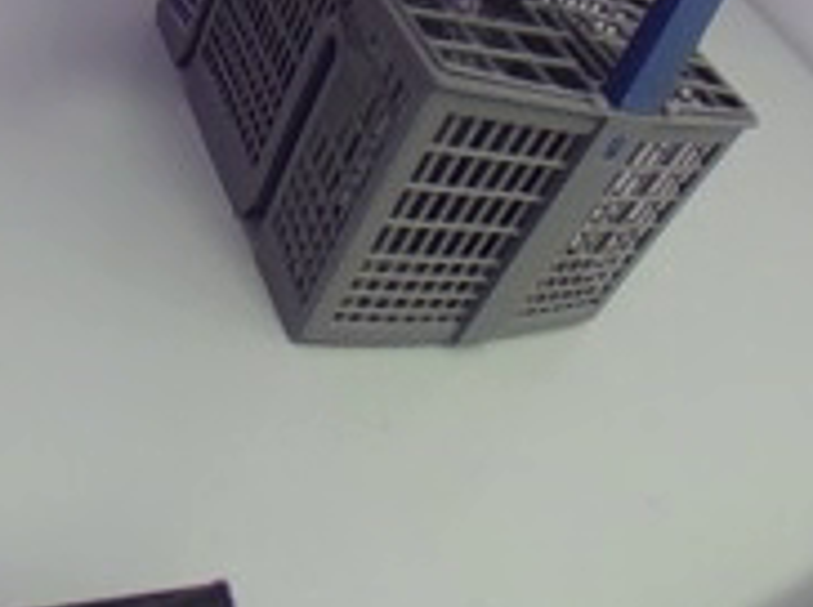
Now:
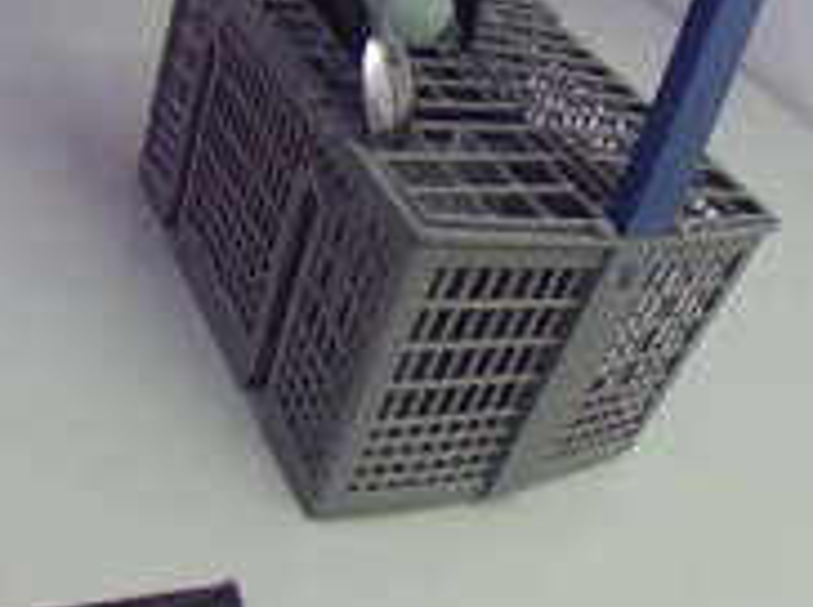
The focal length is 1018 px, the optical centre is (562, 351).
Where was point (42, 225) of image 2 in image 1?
[63, 51]
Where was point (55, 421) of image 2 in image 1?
[62, 230]
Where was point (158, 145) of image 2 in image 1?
out of view
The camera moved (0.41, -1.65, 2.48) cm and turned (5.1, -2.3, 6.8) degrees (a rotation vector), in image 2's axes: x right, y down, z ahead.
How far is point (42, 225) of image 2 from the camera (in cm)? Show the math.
Same point in image 1: (63, 51)
Lens distortion: too large to triangulate
Depth ~ 37.4 cm
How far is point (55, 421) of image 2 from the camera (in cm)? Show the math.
Same point in image 1: (62, 230)
Lens distortion: too large to triangulate
Depth ~ 30.4 cm
